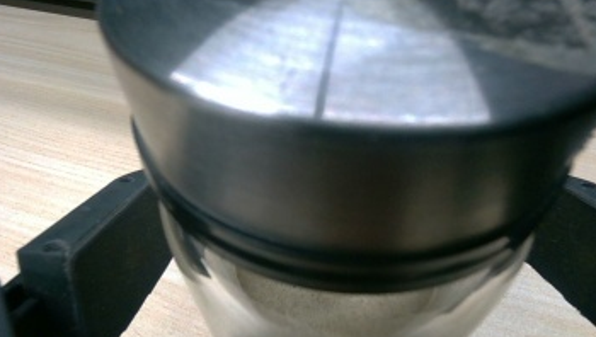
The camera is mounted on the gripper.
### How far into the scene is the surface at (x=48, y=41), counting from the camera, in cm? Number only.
24.7

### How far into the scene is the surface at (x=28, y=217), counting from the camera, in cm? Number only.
15.6

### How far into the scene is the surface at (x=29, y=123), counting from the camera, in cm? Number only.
19.4

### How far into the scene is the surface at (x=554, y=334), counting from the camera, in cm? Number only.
12.8

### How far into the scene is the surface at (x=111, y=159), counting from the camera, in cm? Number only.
17.8

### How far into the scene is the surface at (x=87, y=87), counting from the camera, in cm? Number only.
21.5

